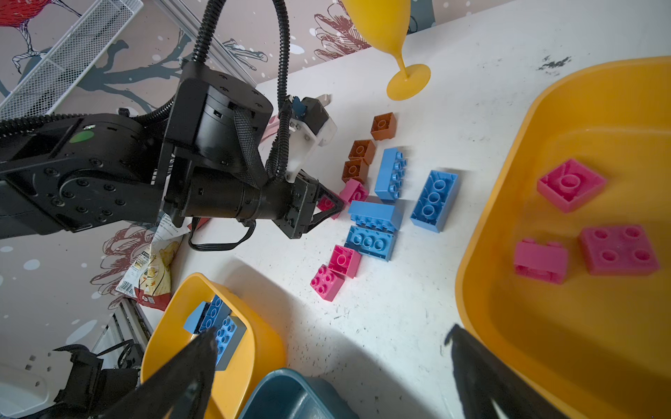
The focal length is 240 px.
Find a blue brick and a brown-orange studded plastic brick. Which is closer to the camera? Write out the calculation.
Blue brick: pixel (432, 208), depth ≈ 27.1 cm
Brown-orange studded plastic brick: pixel (383, 130), depth ≈ 36.1 cm
Compare the depths: 27.1 < 36.1
Closer: blue brick
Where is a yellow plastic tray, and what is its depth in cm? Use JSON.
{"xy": [581, 335], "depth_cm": 18.0}
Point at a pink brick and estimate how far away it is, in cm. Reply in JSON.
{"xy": [571, 184], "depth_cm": 21.2}
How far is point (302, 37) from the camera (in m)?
0.597
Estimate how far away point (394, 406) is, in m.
0.227
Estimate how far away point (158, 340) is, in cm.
38.9
